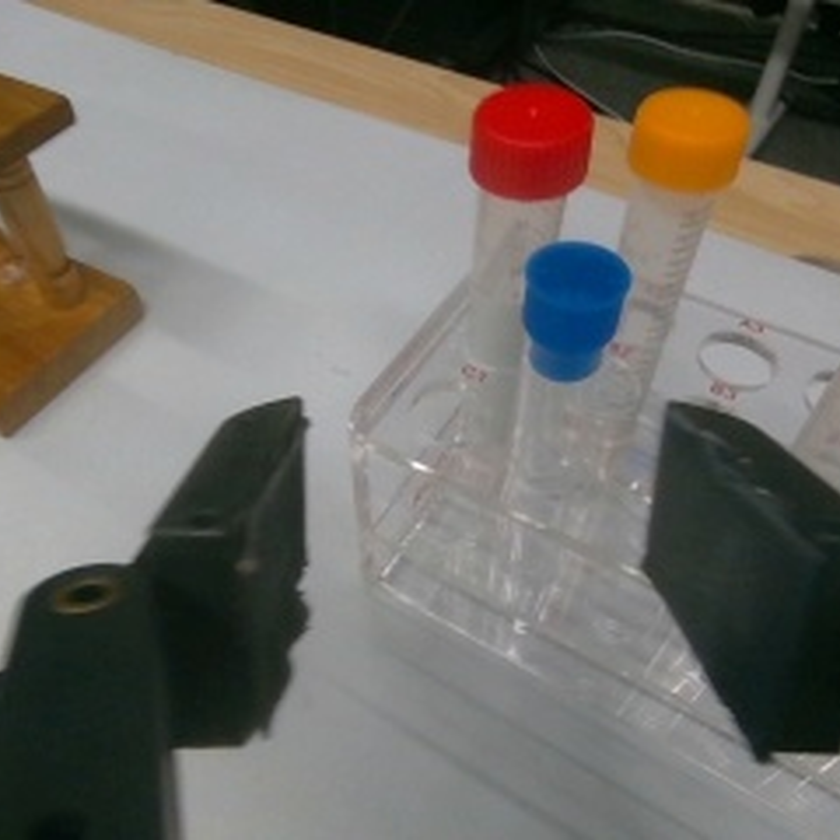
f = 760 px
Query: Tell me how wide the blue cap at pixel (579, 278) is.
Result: 0.014 metres
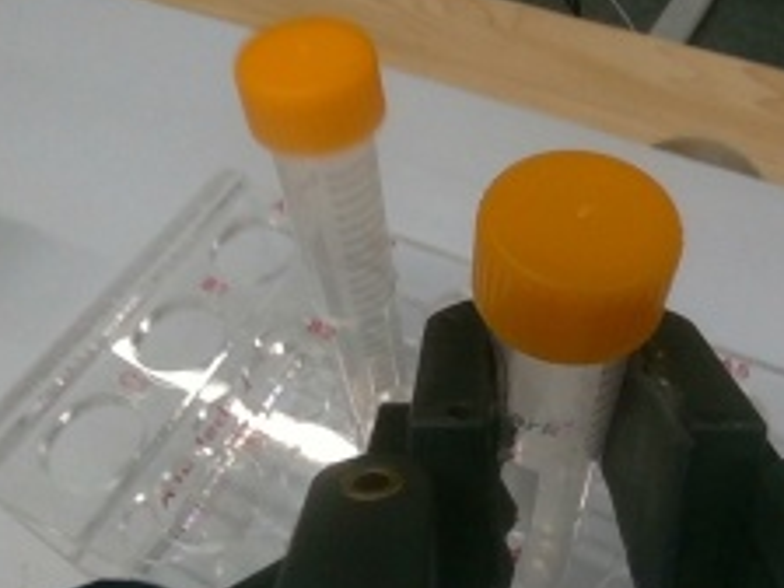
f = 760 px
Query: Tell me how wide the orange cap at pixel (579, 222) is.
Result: 0.020 metres
